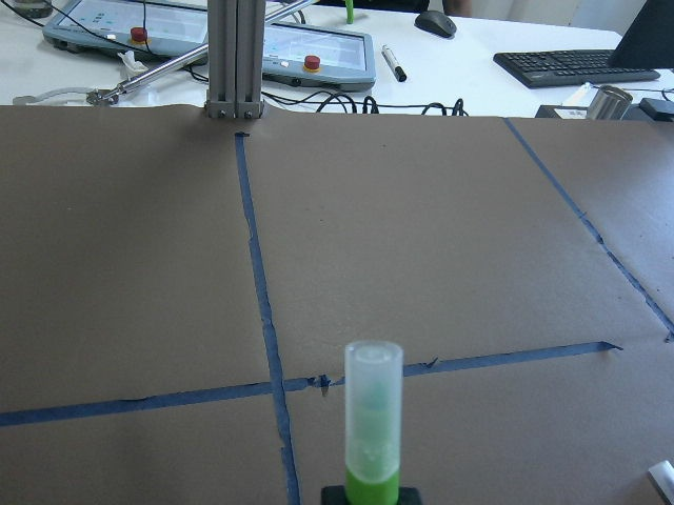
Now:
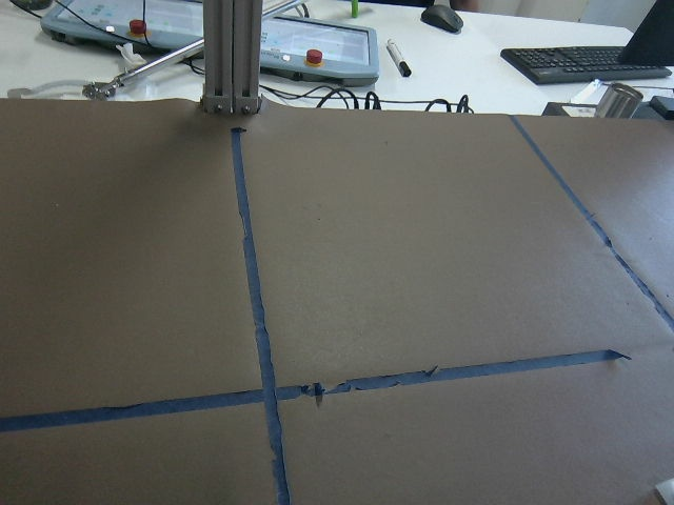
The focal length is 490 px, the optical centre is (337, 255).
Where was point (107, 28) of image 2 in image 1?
[109, 36]
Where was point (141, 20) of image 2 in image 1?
[142, 28]
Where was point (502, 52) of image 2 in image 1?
[495, 56]
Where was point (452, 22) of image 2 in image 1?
[445, 27]
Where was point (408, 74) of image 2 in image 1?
[403, 78]
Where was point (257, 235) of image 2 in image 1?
[261, 235]
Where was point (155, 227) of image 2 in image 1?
[163, 229]
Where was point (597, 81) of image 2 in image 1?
[588, 84]
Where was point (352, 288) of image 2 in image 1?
[354, 285]
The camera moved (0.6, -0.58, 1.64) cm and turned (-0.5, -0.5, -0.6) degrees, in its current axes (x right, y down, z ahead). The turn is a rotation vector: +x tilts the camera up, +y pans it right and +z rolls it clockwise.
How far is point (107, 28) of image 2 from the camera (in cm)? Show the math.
In image 1: (109, 36)
Lens distortion: small
Corrected for the turn = (109, 36) rotated by (0.5, 0.5, 0.6) degrees = (116, 29)
Shift in x = 116 − 107 = 9 px, too small to triangulate
Depth ≈ 84.9 cm
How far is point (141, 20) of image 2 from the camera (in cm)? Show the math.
In image 1: (142, 28)
Lens distortion: small
Corrected for the turn = (142, 28) rotated by (0.5, 0.5, 0.6) degrees = (149, 22)
Shift in x = 149 − 141 = 8 px, too small to triangulate
Depth ≈ 89.2 cm
